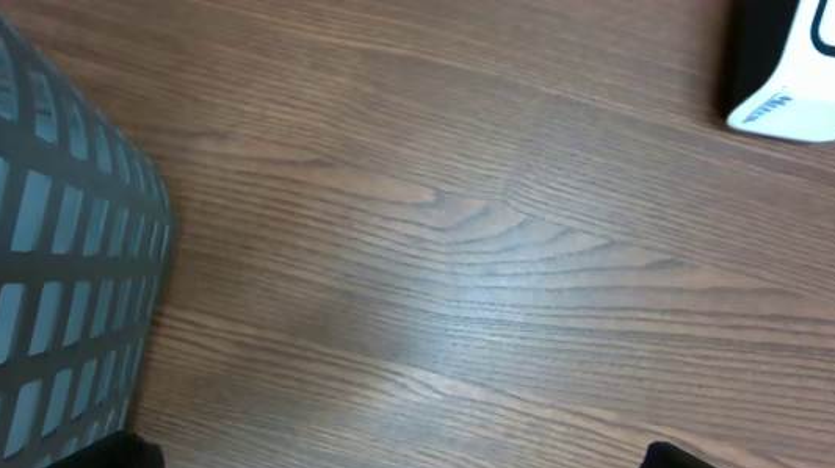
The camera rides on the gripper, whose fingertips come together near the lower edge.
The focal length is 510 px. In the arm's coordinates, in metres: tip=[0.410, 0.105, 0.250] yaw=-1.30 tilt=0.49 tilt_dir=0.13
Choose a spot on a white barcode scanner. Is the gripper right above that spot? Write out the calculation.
White barcode scanner: at (813, 86)
Going straight down, the gripper lands at: (367, 341)
Error right in the picture: about 0.270 m
Error up in the picture: about 0.161 m
Picture right, in the arm's axes = (cos(yaw), sin(yaw)) = (cos(-1.30), sin(-1.30)) = (0.267, -0.964)
Picture up, in the arm's axes = (-sin(yaw), cos(yaw)) = (0.964, 0.267)
Move = error right * picture right + error up * picture up = 0.270 * (0.267, -0.964) + 0.161 * (0.964, 0.267) = (0.227, -0.217) m
Goal = tip + move = (0.410, 0.105) + (0.227, -0.217) = (0.637, -0.112) m
Distance to move = sqrt(0.227^2 + (-0.217)^2) = 0.314 m
Lined up (within 0.02 m)? 0.314 >= 0.02, so no
